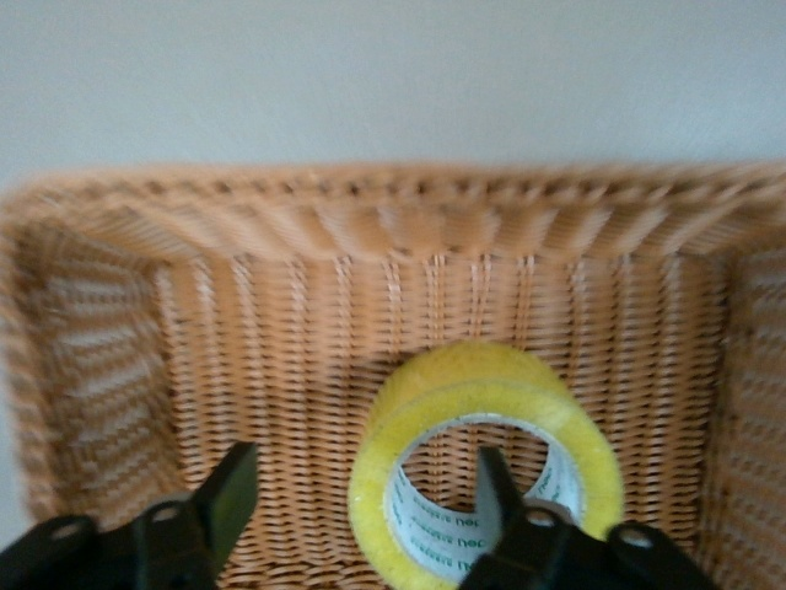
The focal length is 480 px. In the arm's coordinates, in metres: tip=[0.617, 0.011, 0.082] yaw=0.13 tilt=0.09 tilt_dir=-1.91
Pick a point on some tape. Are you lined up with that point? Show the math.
Tape: pixel (485, 400)
Spot straight below the gripper: (374, 442)
Offset right in the picture ≈ 0.045 m
Offset up in the picture ≈ 0.018 m
Picture right, in the arm's axes = (cos(yaw), sin(yaw)) = (cos(0.13), sin(0.13)) = (0.992, 0.130)
Picture up, in the arm's axes = (-sin(yaw), cos(yaw)) = (-0.130, 0.992)
Move = offset right · picture right + offset up · picture up = 0.045 · (0.992, 0.130) + 0.018 · (-0.130, 0.992) = (0.042, 0.024) m
Goal = tip + move = (0.617, 0.011) + (0.042, 0.024) = (0.659, 0.035) m
Distance to move = √(0.042² + 0.024²) = 0.048 m
Lined up (within 0.02 m)? 0.048 ≥ 0.02, so no
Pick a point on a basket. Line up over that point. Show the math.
Basket: pixel (246, 318)
Spot straight below the gripper: (374, 442)
Offset right in the picture ≈ -0.066 m
Offset up in the picture ≈ 0.042 m
Picture right, in the arm's axes = (cos(yaw), sin(yaw)) = (cos(0.13), sin(0.13)) = (0.992, 0.130)
Picture up, in the arm's axes = (-sin(yaw), cos(yaw)) = (-0.130, 0.992)
Move = offset right · picture right + offset up · picture up = -0.066 · (0.992, 0.130) + 0.042 · (-0.130, 0.992) = (-0.071, 0.033) m
Goal = tip + move = (0.617, 0.011) + (-0.071, 0.033) = (0.546, 0.044) m
Distance to move = √((-0.071)² + 0.033²) = 0.078 m
Lined up before the move (within 0.02 m)? 0.078 ≥ 0.02, so no
